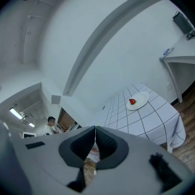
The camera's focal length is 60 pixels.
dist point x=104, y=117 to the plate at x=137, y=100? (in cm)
Best guess: 33.3 centimetres.
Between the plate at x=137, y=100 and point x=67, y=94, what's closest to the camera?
The plate at x=137, y=100, by the look of it.
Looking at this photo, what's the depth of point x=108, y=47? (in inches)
It's 21.5 inches away.
